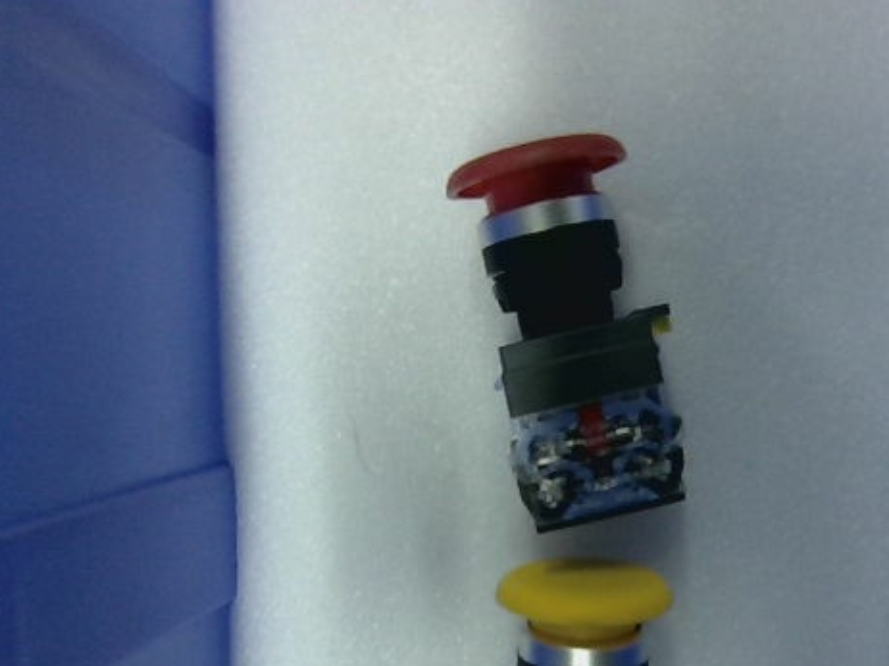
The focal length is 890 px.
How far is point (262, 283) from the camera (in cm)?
21.0
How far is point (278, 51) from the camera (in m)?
0.205
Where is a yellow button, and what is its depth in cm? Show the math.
Location: (576, 599)
Edge pixels: (497, 600), (670, 600)
Size in the image = 670 − 497 = 173 px
Physical size ≈ 3.7 cm
Depth = focal length × physical size / size in the image = 890 × 3.7 / 173 = 19.0 cm
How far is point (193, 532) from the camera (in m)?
0.195
